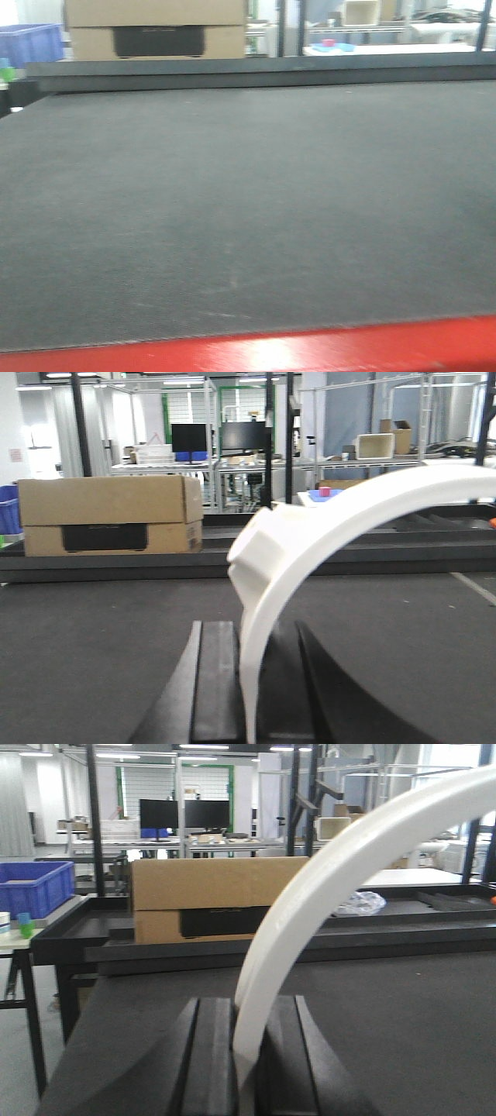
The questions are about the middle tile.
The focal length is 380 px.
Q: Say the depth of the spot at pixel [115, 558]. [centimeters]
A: 105
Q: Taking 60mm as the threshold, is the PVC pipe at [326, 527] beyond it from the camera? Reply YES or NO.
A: YES
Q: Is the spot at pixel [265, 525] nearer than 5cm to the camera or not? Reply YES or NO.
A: NO
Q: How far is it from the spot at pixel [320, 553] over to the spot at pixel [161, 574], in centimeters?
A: 102
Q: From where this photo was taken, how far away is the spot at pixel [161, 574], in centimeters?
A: 107
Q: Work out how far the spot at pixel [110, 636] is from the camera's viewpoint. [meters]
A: 0.79
